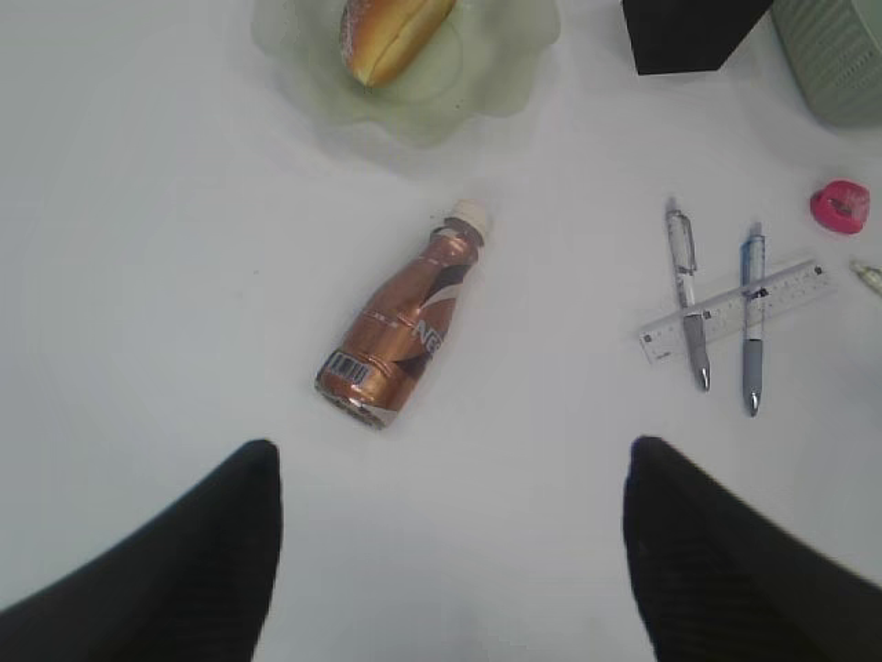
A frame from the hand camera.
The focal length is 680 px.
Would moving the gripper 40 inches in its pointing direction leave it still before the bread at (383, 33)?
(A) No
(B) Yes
A

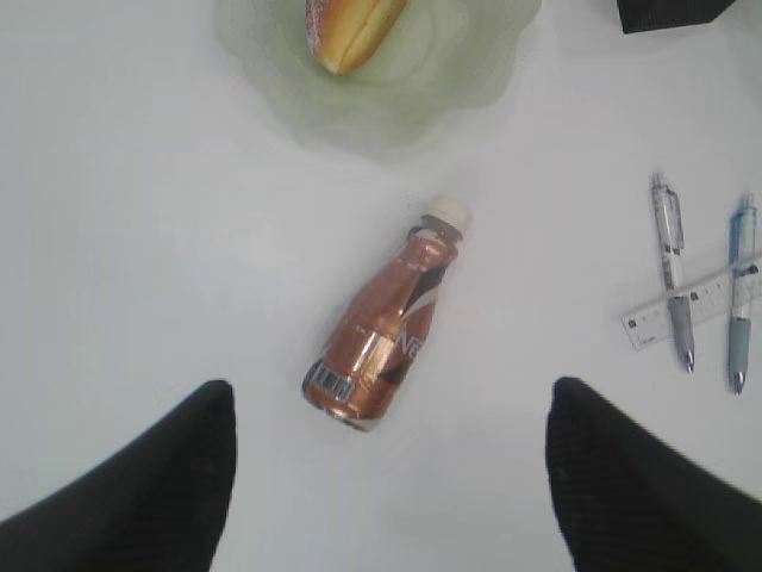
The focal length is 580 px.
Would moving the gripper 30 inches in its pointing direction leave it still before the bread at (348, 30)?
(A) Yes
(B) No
B

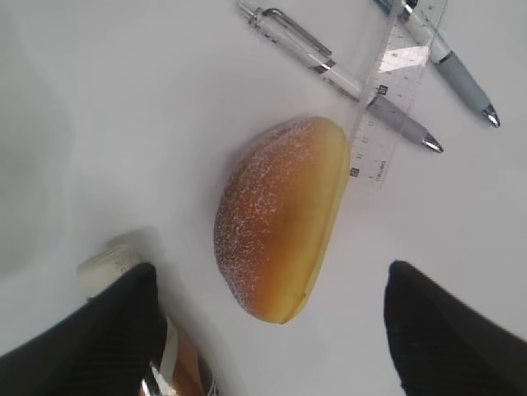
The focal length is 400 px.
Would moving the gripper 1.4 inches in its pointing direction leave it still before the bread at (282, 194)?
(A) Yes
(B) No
A

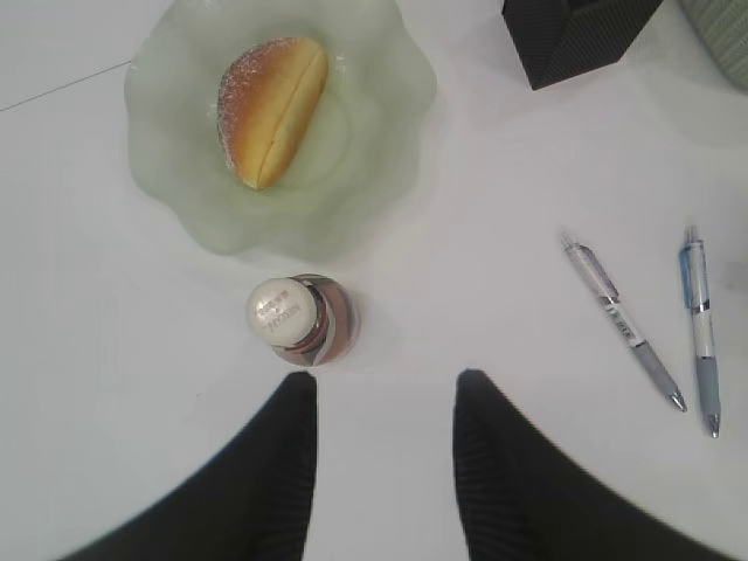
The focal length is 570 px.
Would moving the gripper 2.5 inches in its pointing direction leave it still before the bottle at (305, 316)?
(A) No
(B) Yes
B

